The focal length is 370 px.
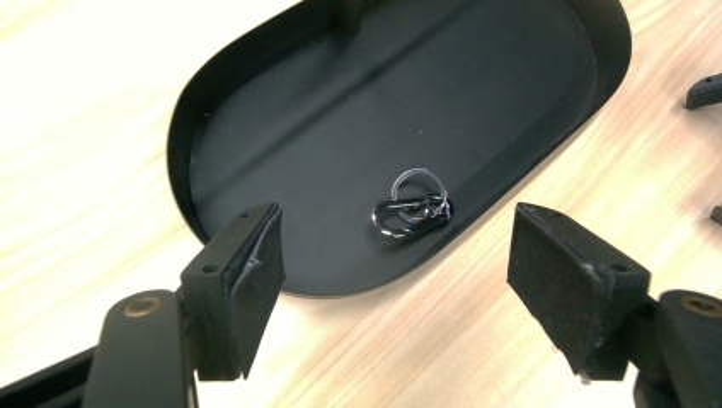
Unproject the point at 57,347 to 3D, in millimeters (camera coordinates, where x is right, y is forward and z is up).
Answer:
(-142, 171, -67)

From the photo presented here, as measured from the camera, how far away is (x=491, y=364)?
0.19m

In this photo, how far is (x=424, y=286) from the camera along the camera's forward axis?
198 millimetres

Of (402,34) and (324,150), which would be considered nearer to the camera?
(324,150)

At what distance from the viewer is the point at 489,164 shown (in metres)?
0.23

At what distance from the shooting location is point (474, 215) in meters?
0.21

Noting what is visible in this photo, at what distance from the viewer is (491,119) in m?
0.23

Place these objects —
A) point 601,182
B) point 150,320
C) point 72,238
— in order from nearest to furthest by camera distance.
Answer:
point 150,320
point 72,238
point 601,182

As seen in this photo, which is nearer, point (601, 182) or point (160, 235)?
point (160, 235)

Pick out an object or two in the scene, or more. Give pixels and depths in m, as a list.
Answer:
- carabiner clip (409,211): 0.208 m

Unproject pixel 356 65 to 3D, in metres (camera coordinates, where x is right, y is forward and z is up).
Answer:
(-0.003, 0.235, 0.089)

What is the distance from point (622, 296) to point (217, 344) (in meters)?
0.08

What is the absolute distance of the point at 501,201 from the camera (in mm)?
218

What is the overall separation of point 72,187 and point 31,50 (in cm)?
9.3

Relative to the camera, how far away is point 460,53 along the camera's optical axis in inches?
9.76

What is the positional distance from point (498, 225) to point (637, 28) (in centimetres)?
20.1

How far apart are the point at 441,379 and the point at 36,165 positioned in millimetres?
240

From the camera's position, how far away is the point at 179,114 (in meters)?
0.19
